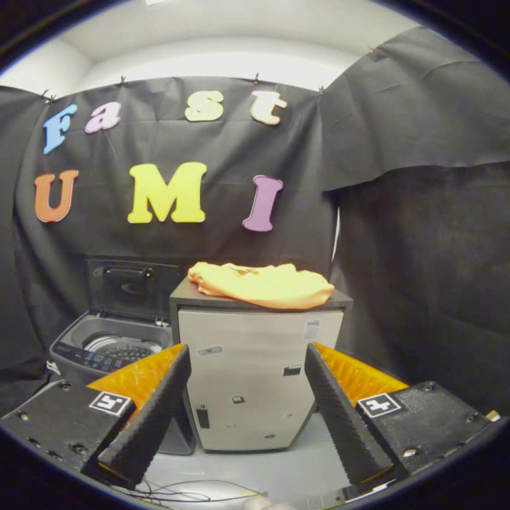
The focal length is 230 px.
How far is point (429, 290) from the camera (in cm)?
50.7
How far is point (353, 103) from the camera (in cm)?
66.7
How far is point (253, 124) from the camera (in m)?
0.92
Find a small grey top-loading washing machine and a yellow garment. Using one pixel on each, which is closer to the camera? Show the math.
Small grey top-loading washing machine: at (122, 331), depth: about 66.1 cm
Yellow garment: at (280, 287), depth: about 47.1 cm
Depths: 47.1 < 66.1
Closer to the camera: yellow garment
